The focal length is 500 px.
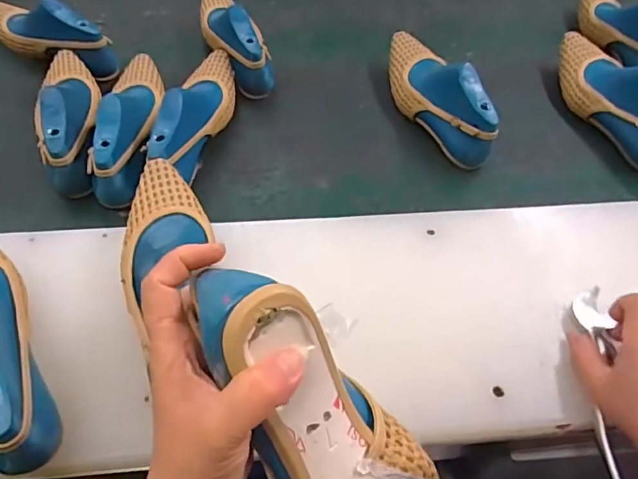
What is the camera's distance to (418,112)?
2.238ft

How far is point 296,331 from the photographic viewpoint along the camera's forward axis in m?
0.248

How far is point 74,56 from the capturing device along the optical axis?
0.698 meters

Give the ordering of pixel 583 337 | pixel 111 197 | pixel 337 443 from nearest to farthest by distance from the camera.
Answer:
pixel 337 443
pixel 583 337
pixel 111 197

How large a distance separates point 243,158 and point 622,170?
51.4 centimetres

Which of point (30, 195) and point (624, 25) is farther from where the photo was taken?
point (624, 25)

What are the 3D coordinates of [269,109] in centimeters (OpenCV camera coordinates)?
(-7.2, -18.6, 71.9)

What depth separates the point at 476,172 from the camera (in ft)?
2.145

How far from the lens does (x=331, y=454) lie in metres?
0.262

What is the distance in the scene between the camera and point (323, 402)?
26.3cm

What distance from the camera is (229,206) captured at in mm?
594

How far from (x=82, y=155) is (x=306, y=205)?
0.875ft

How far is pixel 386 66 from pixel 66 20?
45.6 centimetres

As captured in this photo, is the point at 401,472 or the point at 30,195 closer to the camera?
the point at 401,472

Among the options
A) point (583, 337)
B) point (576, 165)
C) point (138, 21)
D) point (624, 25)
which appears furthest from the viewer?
point (138, 21)

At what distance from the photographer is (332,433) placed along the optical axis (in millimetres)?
263

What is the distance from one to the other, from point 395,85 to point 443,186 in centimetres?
17.5

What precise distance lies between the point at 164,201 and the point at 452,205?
34.9 cm

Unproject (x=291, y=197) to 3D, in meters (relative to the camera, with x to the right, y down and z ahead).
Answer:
(-0.035, -0.052, 0.623)

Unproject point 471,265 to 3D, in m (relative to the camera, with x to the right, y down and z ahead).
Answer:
(0.157, 0.027, 0.517)

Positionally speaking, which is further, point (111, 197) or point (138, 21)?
point (138, 21)

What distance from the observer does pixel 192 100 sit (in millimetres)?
603

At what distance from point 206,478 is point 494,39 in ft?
2.748
